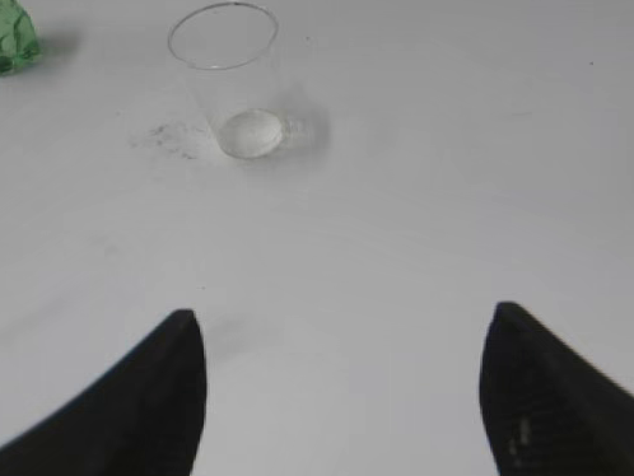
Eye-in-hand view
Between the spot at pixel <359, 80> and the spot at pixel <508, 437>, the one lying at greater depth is the spot at pixel <359, 80>.
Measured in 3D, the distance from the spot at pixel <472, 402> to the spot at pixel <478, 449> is 2.5 centimetres.
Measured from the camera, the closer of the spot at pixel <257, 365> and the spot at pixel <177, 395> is the spot at pixel <177, 395>.
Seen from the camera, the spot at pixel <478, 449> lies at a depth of 32.4 centimetres.
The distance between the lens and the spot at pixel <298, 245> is 41.5 centimetres.
